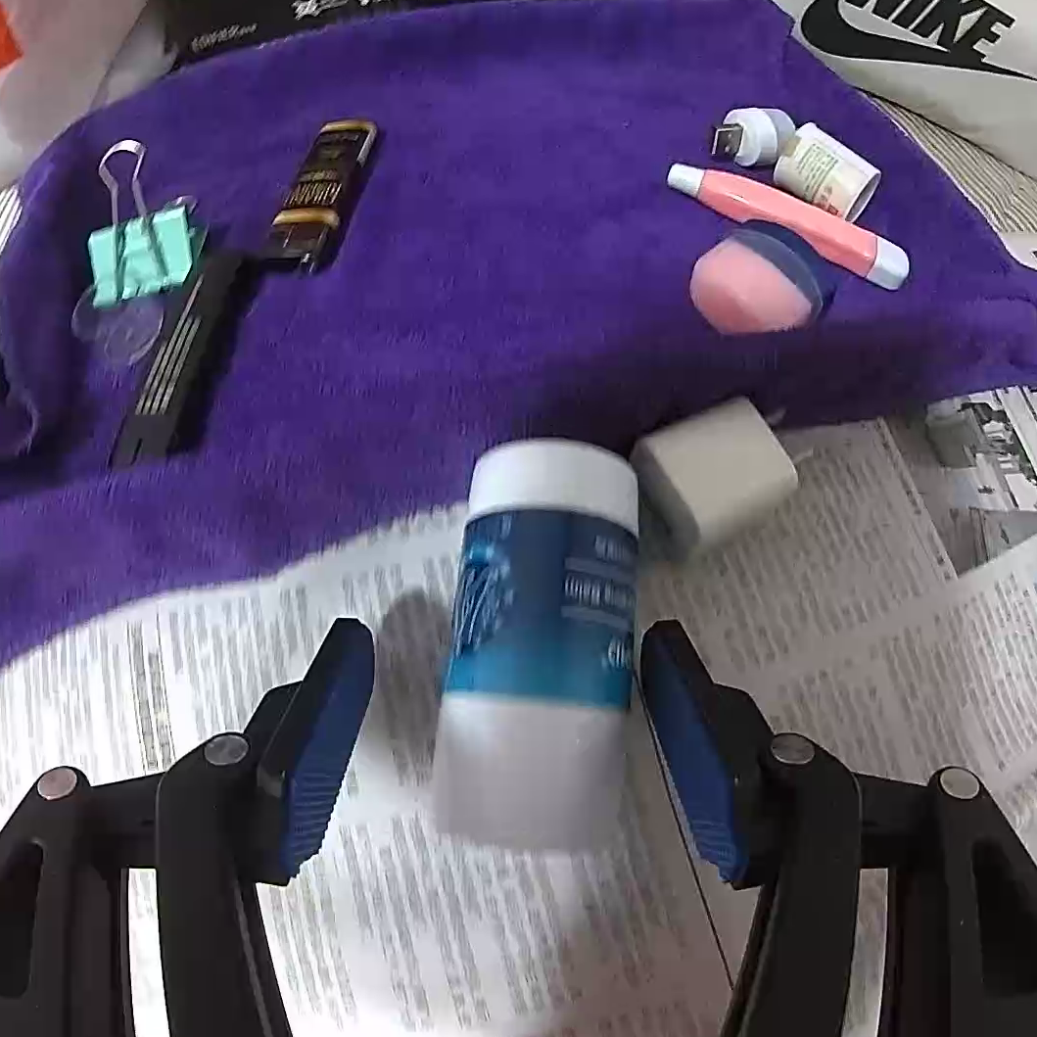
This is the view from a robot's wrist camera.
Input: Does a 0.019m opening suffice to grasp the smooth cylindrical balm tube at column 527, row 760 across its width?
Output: no
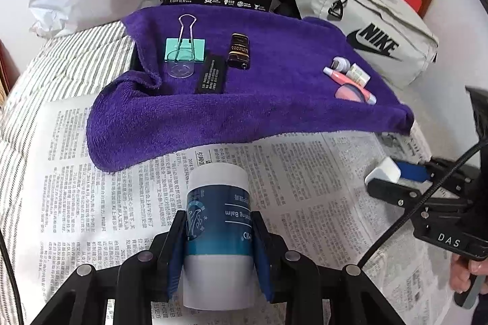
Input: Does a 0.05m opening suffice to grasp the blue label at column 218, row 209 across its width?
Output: yes
